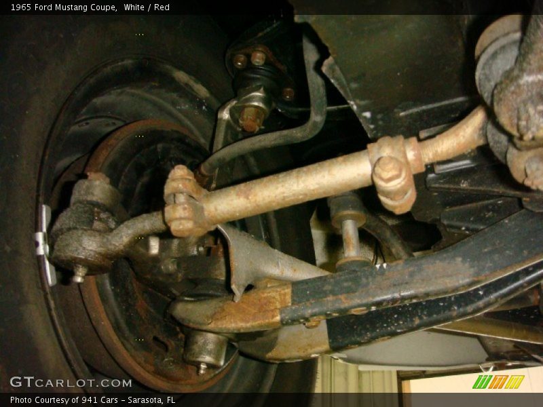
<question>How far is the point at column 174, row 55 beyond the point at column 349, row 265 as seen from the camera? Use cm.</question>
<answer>9.8</answer>
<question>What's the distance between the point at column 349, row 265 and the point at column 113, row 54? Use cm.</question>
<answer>27.5</answer>
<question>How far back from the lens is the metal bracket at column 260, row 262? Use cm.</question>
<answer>62.7</answer>
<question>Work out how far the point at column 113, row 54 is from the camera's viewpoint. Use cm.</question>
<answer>61.7</answer>
